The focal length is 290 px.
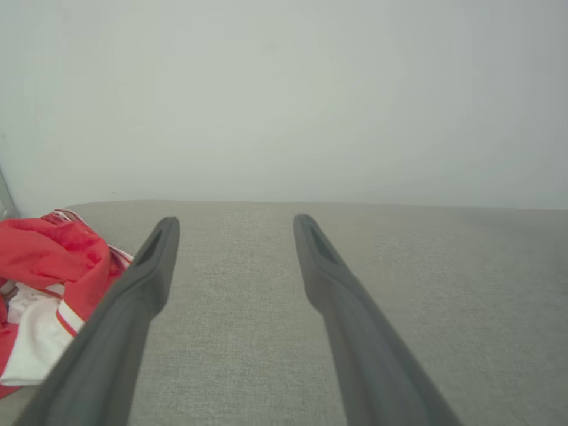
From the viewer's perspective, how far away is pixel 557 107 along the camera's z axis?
638 mm

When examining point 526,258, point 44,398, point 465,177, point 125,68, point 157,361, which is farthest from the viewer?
point 465,177

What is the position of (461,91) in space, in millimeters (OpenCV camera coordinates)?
(356, -246, 608)

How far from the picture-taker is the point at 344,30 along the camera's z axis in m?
0.540

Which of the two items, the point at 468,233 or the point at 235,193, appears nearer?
the point at 468,233

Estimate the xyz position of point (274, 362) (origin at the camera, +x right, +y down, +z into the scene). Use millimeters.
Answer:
(-8, 118, 229)

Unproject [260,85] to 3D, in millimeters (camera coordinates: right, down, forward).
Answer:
(-48, -258, 573)

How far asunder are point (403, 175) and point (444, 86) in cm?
19.6

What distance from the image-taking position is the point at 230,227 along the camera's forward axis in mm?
406

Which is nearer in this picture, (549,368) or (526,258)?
(549,368)

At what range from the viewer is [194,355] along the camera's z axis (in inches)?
8.94

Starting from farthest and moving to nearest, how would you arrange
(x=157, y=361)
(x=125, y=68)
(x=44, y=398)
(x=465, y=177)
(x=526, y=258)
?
1. (x=465, y=177)
2. (x=125, y=68)
3. (x=526, y=258)
4. (x=157, y=361)
5. (x=44, y=398)

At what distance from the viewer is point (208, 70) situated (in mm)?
553

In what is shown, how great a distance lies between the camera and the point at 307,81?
0.577 m

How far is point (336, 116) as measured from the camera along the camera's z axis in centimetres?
61.3

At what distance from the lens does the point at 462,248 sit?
1.274ft

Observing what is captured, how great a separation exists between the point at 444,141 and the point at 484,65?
158 millimetres

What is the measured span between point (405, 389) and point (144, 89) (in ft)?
2.159

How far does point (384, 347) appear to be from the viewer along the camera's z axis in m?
0.062

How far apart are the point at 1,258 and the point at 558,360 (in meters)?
0.480

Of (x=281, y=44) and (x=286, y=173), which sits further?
(x=286, y=173)

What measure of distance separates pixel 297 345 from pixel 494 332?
0.577 ft

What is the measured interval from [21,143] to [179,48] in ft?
1.461
